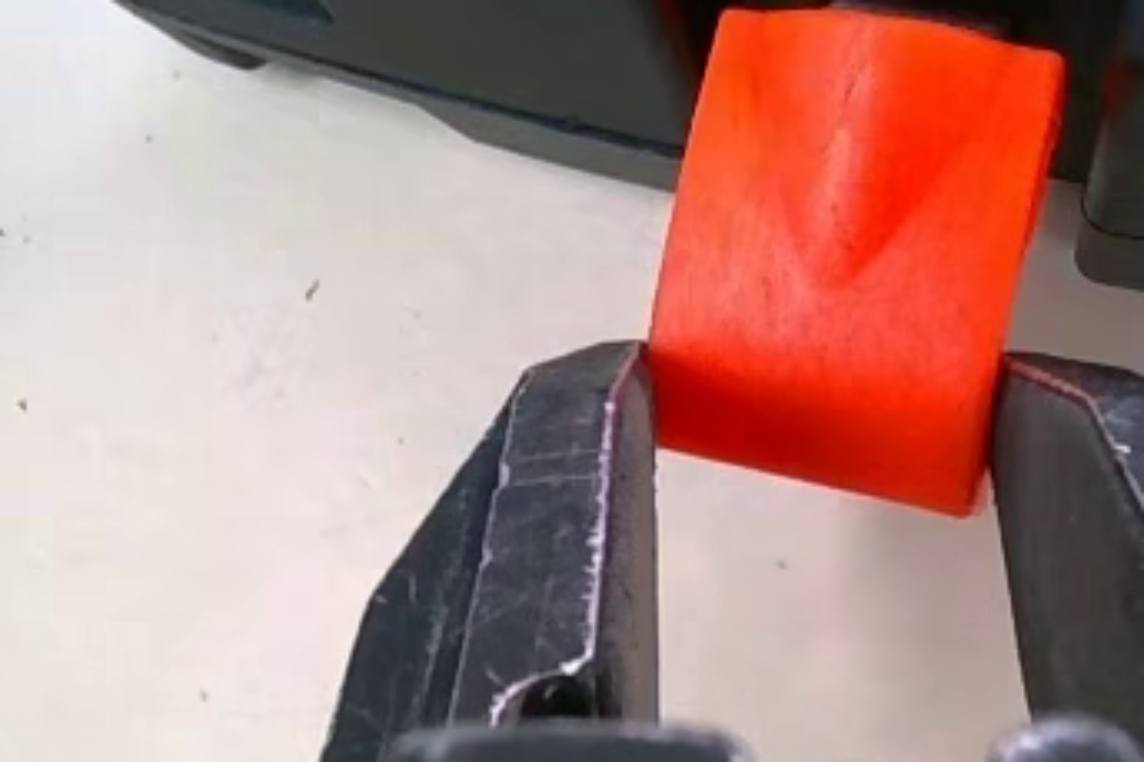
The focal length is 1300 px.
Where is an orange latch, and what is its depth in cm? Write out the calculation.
Pixel: (856, 257)
Edges: (799, 480), (898, 15)
Span in pixels = sqrt((898 - 799)**2 + (480 - 15)**2) = 475 px
Physical span ~ 3.6 cm
Distance = focal length * physical span / span in pixels = 1300 * 3.6 / 475 = 9.9 cm
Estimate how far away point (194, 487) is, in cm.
14.8
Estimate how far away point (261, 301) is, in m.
0.152
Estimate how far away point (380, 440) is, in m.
0.145
